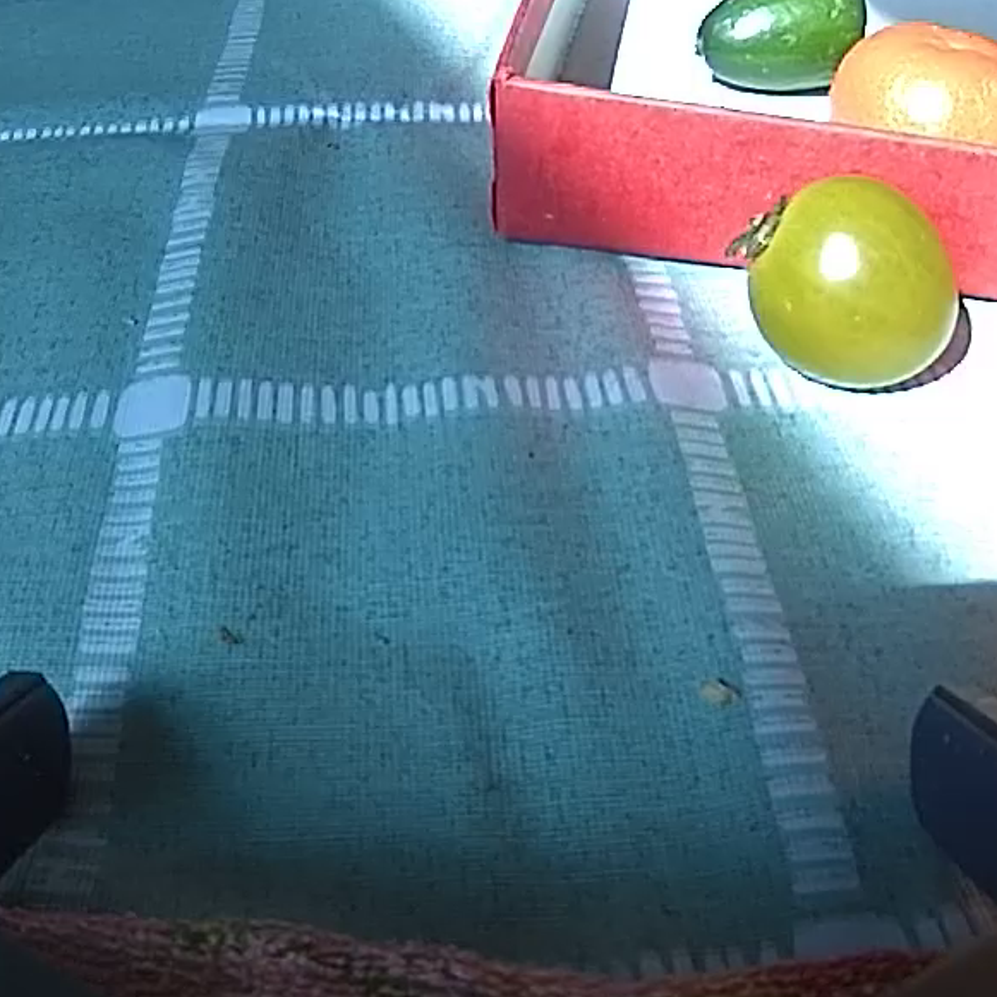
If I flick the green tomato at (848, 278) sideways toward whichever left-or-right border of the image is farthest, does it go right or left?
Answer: Left
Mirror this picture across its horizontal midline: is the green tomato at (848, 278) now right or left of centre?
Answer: Right
